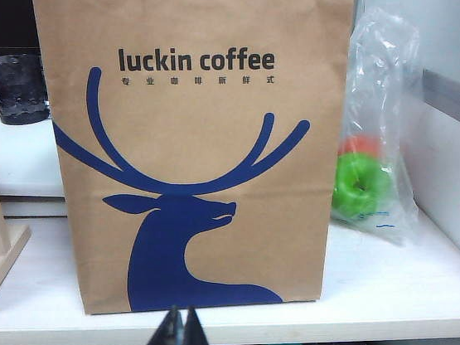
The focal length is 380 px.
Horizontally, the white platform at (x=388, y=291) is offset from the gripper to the right.
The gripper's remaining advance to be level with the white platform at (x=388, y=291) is 7.5 inches.
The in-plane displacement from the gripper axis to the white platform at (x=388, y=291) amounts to 6.7 inches to the right and 8.5 inches down.
